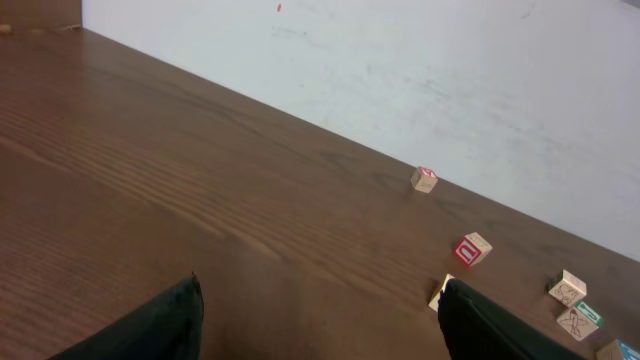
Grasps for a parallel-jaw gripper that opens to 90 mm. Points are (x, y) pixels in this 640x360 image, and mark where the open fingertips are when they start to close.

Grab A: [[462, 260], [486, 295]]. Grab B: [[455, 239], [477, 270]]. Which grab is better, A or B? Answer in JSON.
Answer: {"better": "B", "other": "finger_hits_object"}

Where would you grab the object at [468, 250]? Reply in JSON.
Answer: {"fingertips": [[458, 236], [481, 274]]}

